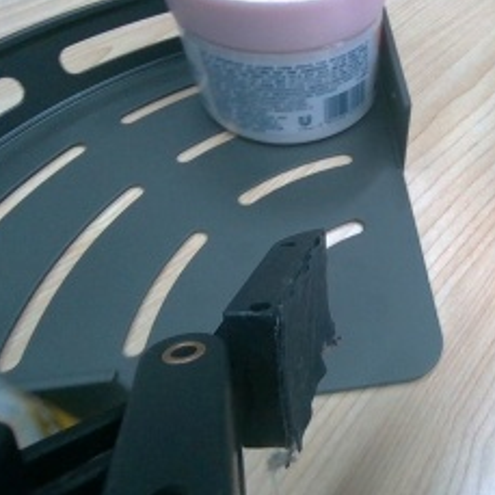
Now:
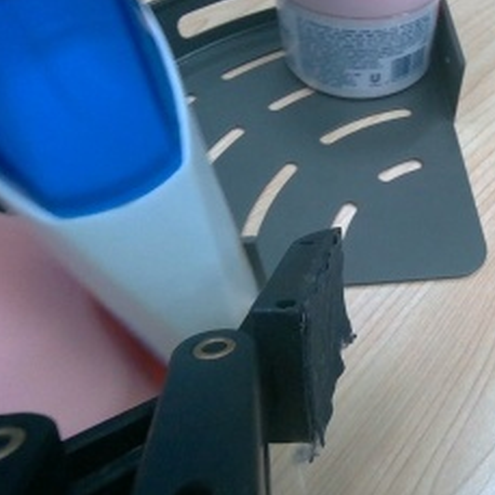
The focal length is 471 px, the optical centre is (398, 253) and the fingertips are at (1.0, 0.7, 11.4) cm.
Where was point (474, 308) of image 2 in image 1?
[437, 402]
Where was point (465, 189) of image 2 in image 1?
[417, 258]
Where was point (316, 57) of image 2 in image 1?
[230, 97]
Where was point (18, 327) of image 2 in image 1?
out of view
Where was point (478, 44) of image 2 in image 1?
[433, 70]
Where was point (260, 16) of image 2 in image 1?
[169, 44]
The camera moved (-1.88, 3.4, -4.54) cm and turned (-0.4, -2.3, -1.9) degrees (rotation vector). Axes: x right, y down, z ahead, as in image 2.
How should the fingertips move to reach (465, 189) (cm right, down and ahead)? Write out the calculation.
In image 1: (417, 258)
Lens distortion: small
With the camera's turn undone = (417, 258) rotated by (0.4, 2.3, 1.9) degrees = (436, 256)
Disparity in y = 256 - 189 = 67 px
Pixels from centre = 256 - 253 = 3 px
Depth = (focal length * move down - pixels from centre * move ahead) / disparity = (471 * 3.4 - 3 * (-4.54)) / 67 = (1601.4 - (-13.62)) / 67 = 1615.02 / 67 = 24.1 cm
Right of the camera = (x - centre x) * depth / focal length = (465 - 398) * 24.1 / 471 = 3.4 cm
Down from the camera = (y - centre y) * depth / focal length = (189 - 253) * 24.1 / 471 = -3.3 cm
Offset = (right, down, depth) - fingertips = (3.4, -3.3, 24.1) - (1.0, 0.7, 11.4) = (2.4, -4.0, 12.7) cm
Between the fingers? no
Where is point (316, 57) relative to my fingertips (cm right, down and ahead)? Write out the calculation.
In image 1: (230, 97)
Lens distortion: small
With the camera's turn undone = (230, 97) rotated by (0.4, 2.3, 1.9) degrees = (256, 90)
Disparity in x = 256 - 316 = -60 px
Pixels from centre = 256 - 398 = -142 px
Depth = (focal length * move right - pixels from centre * move ahead) / disparity = (471 * (-1.88) - (-142) * (-4.54)) / (-60) = (-885.48 - 644.68) / (-60) = -1530.16 / (-60) = 25.5 cm
Right of the camera = (x - centre x) * depth / focal length = (316 - 398) * 25.5 / 471 = -4.4 cm
Down from the camera = (y - centre y) * depth / focal length = (57 - 253) * 25.5 / 471 = -10.6 cm
Offset = (right, down, depth) - fingertips = (-4.4, -10.6, 25.5) - (1.0, 0.7, 11.4) = (-5.4, -11.3, 14.1) cm
Between the fingers? no
